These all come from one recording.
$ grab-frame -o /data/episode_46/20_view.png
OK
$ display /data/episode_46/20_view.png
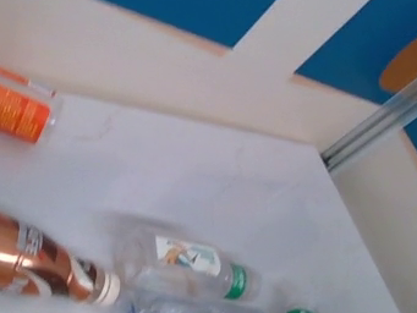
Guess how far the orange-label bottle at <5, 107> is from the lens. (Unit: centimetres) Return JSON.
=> {"estimate_cm": 43.8}
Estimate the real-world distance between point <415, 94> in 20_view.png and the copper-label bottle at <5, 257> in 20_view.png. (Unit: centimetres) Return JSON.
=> {"estimate_cm": 73.5}
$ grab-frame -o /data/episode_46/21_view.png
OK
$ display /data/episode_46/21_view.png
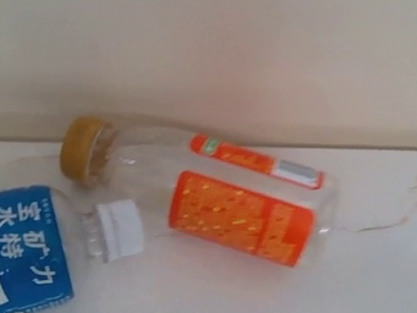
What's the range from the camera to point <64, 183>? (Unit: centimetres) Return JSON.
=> {"estimate_cm": 30.3}
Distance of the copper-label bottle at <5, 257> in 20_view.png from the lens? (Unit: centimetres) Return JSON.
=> {"estimate_cm": 34.4}
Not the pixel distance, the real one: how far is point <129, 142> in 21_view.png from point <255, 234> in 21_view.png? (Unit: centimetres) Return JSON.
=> {"estimate_cm": 9.0}
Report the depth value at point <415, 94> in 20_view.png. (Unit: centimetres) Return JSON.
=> {"estimate_cm": 85.1}
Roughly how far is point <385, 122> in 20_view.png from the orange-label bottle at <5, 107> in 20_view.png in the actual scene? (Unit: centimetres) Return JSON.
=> {"estimate_cm": 67.1}
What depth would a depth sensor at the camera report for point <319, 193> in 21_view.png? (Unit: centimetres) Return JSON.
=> {"estimate_cm": 25.8}
